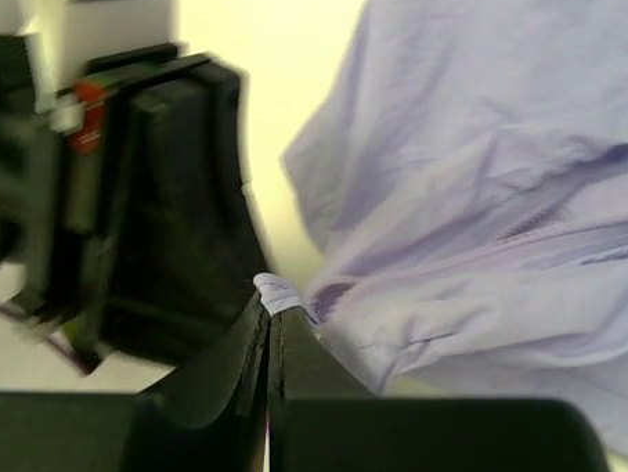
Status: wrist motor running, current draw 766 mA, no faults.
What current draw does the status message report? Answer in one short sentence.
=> The reported current draw is 766 mA.
farther from camera: pixel (195, 366) than pixel (500, 150)? True or false?
=> False.
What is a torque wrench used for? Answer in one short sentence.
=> It is used to tighten a bolt or nut to a set torque.
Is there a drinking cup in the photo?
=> No, there is no drinking cup in the photo.
Pixel (39, 431) — depth, in inches?
=> 1.2
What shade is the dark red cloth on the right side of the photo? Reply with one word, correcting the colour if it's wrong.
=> Lavender
Pixel (217, 168) and the jacket at (285, 295): which of them is farther from the lens?
=> pixel (217, 168)
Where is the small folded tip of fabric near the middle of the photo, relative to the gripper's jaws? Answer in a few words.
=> Between the jaw tips
So how far is the jacket at (285, 295) from pixel (461, 278), in inches?
=> 6.6
